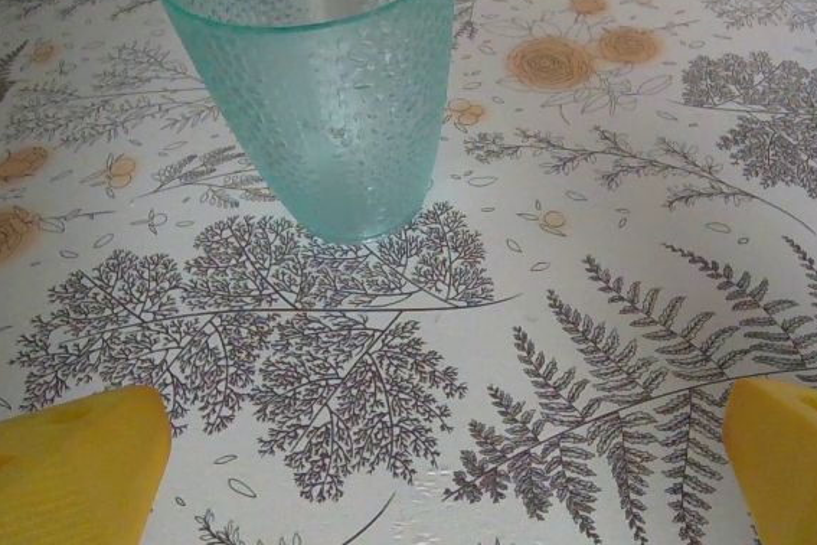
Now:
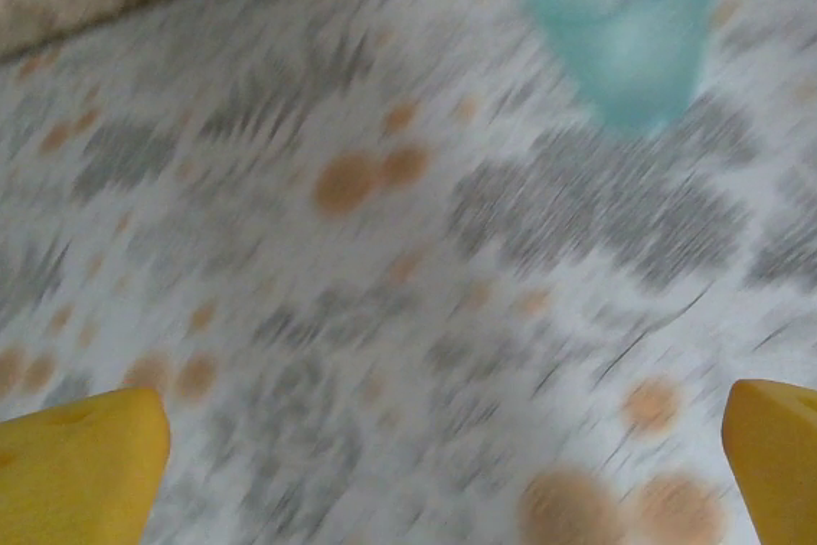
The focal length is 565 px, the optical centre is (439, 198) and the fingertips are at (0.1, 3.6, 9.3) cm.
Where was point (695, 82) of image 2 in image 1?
[425, 185]
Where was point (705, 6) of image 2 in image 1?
[443, 72]
